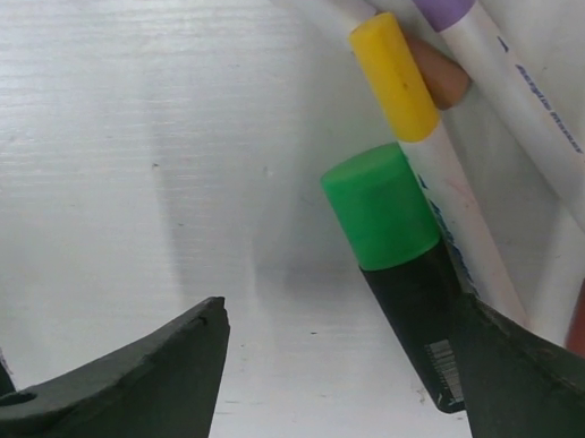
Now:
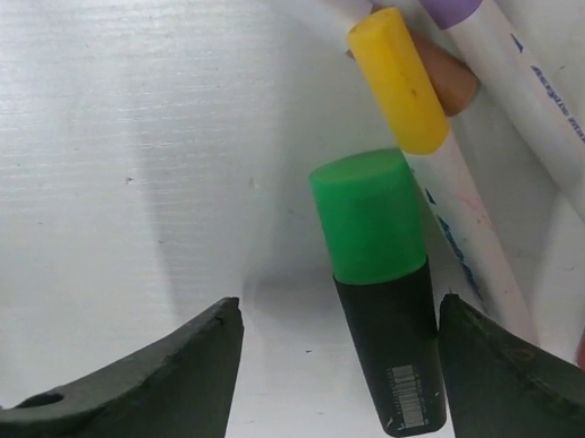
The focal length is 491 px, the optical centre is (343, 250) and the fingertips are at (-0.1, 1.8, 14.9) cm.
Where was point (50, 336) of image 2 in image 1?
[73, 315]
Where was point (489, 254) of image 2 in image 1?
[477, 237]
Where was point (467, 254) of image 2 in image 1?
[456, 236]
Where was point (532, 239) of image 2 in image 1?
[522, 227]
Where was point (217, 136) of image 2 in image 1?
[236, 127]
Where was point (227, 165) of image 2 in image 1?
[244, 154]
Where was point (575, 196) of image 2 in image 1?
[559, 185]
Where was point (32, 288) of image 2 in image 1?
[60, 267]
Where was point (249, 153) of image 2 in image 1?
[265, 143]
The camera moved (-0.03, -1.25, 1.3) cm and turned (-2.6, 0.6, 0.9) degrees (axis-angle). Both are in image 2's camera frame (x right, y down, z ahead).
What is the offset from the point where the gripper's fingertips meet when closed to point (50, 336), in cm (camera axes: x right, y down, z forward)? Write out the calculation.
In image 1: (73, 315)
Lens distortion: small
Corrected for the turn = (73, 315) rotated by (2.6, -0.6, -0.9) degrees = (69, 297)
Parallax in y = 297 - 336 = -39 px
Pixels from centre = 297 - 250 = 47 px
Depth = (focal length · move down - pixels from centre · move ahead) / parallax = (491 · (-1.25) - 47 · 1.3) / (-39) = (-613.75 - 61.1) / (-39) = -674.85 / (-39) = 17.3 cm
Right of the camera = (x - centre x) · depth / focal length = (50 - 343) · 17.3 / 491 = -10.3 cm
Down from the camera = (y - centre y) · depth / focal length = (336 - 250) · 17.3 / 491 = 3.0 cm
Offset = (right, down, depth) - fingertips = (-10.3, 3.0, 17.3) - (-0.1, 1.8, 14.9) = (-10.2, 1.2, 2.4) cm
Between the fingers? no
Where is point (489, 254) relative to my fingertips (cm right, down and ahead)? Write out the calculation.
In image 1: (477, 237)
Lens distortion: small
Corrected for the turn = (477, 237) rotated by (2.6, -0.6, -0.9) degrees = (471, 213)
Parallax in y = 213 - 254 = -41 px
Pixels from centre = 213 - 250 = -37 px
Depth = (focal length · move down - pixels from centre · move ahead) / parallax = (491 · (-1.25) - (-37) · 1.3) / (-41) = (-613.75 - (-48.1)) / (-41) = -565.65 / (-41) = 13.8 cm
Right of the camera = (x - centre x) · depth / focal length = (489 - 343) · 13.8 / 491 = 4.1 cm
Down from the camera = (y - centre y) · depth / focal length = (254 - 250) · 13.8 / 491 = 0.1 cm
Offset = (right, down, depth) - fingertips = (4.1, 0.1, 13.8) - (-0.1, 1.8, 14.9) = (4.2, -1.7, -1.1) cm
Between the fingers? no
